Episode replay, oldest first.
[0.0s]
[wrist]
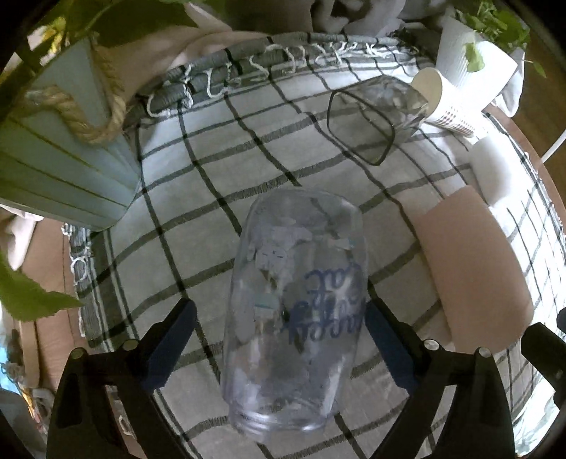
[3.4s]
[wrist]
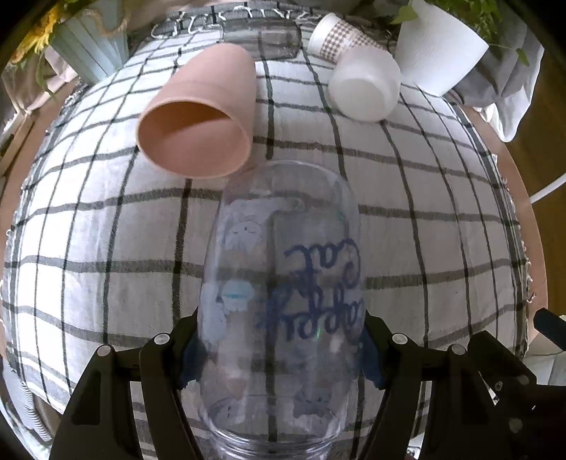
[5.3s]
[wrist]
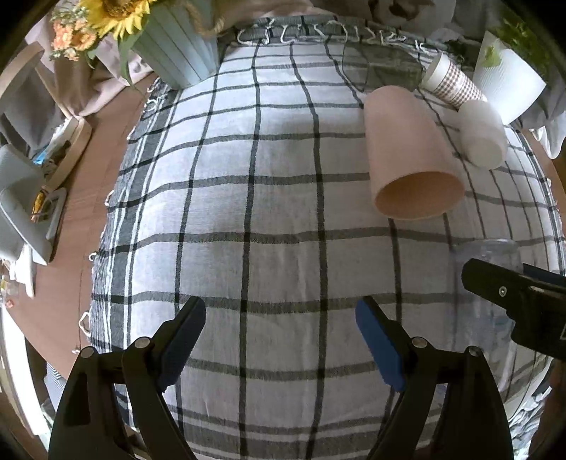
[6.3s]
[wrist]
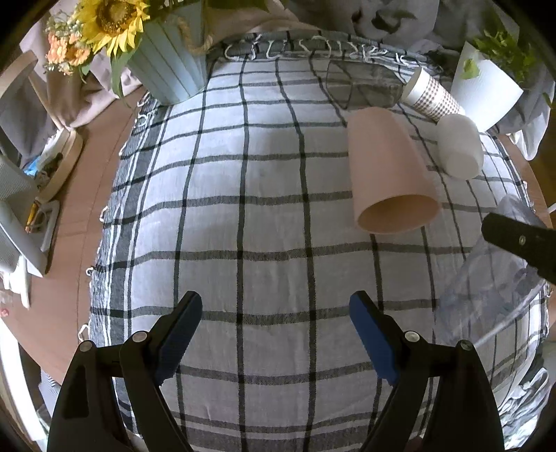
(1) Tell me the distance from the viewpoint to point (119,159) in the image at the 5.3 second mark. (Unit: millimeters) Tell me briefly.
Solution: Close to 234 millimetres.
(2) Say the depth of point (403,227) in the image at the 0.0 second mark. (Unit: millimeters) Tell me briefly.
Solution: It's 157 millimetres away.
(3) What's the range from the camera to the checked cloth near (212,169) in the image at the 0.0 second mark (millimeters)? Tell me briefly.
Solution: Around 184 millimetres.
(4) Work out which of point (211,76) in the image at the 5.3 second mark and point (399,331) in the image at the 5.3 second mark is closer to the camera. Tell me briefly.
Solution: point (399,331) in the image at the 5.3 second mark
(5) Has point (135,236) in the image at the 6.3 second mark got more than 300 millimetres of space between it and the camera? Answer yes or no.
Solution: no
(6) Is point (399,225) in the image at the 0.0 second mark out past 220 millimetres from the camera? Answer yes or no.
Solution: no
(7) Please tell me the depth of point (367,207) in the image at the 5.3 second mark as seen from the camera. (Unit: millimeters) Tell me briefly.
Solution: Roughly 171 millimetres.
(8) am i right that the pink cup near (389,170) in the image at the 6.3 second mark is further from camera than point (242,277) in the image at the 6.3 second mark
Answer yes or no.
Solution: no
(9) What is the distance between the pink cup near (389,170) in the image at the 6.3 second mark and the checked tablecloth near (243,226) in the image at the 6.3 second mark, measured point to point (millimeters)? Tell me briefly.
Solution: approx 131 millimetres
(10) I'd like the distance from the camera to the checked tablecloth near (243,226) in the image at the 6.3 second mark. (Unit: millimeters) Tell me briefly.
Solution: Somewhere near 192 millimetres.
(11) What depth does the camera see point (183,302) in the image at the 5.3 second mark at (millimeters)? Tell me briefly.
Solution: I'd estimate 164 millimetres.
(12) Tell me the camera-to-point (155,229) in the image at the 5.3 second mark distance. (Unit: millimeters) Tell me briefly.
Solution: 186 millimetres from the camera.
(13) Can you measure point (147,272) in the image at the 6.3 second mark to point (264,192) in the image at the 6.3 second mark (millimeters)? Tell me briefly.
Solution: Just about 142 millimetres.
